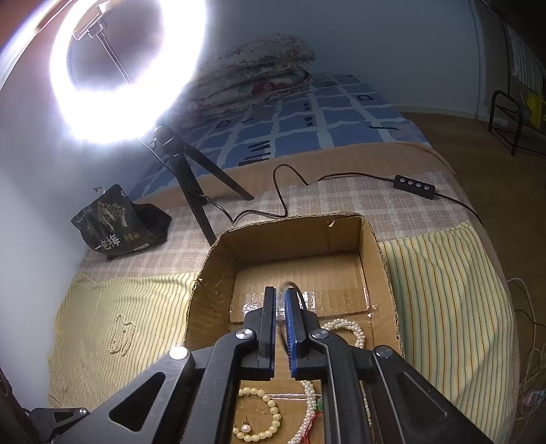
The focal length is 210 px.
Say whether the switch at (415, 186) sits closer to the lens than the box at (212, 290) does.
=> No
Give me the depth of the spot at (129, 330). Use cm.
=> Its depth is about 26.5 cm.
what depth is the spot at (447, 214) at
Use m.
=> Depth: 0.225 m.
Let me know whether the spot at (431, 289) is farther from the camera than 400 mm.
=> No
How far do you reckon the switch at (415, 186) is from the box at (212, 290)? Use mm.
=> Somewhere around 317 mm.
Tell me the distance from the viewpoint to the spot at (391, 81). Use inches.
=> The camera is 38.8 in from the spot at (391, 81).
